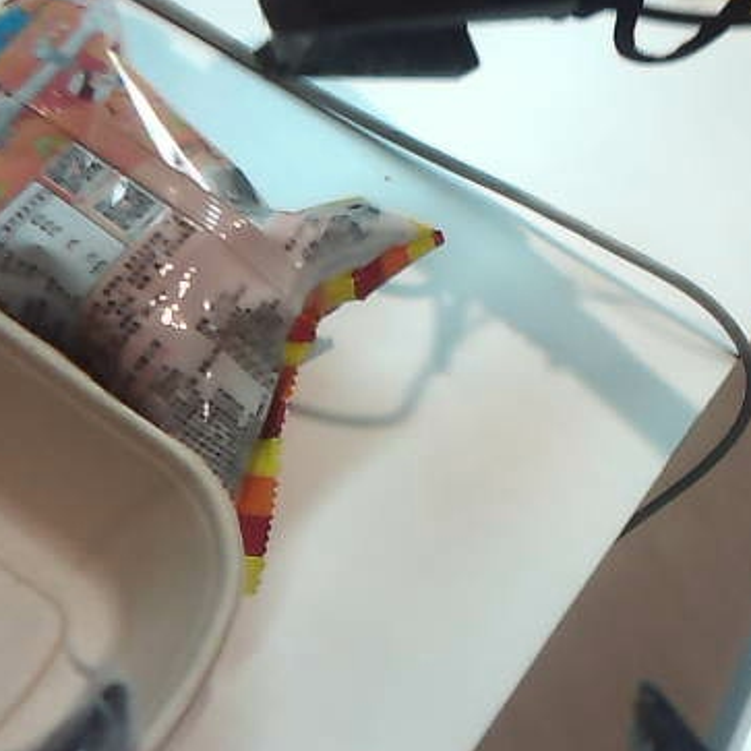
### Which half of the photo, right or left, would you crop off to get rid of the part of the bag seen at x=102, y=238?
left

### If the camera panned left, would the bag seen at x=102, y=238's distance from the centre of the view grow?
no

